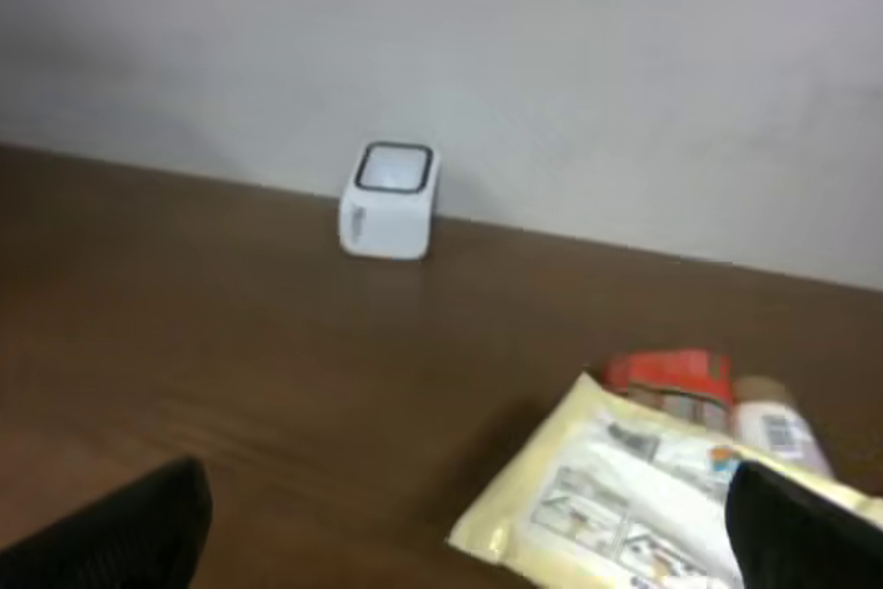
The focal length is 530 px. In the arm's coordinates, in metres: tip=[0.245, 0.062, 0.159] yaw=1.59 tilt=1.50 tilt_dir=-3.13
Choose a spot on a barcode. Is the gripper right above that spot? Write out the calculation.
Barcode: at (777, 427)
Where the gripper would land: below the picture
Gap right in the picture ≈ 0.178 m
Gap up in the picture ≈ 0.152 m
Picture right, in the arm's axes = (cos(yaw), sin(yaw)) = (cos(1.59), sin(1.59)) = (-0.019, 1.000)
Picture up, in the arm's axes = (-sin(yaw), cos(yaw)) = (-1.000, -0.019)
Move = gap right × picture right + gap up × picture up = 0.178 × (-0.019, 1.000) + 0.152 × (-1.000, -0.019) = (-0.155, 0.175) m
New position = tip + move = (0.245, 0.062) + (-0.155, 0.175) = (0.090, 0.237) m
Length of the move = √((-0.155)² + 0.175²) = 0.234 m
Lined up (within 0.02 m)? 0.234 ≥ 0.02, so no
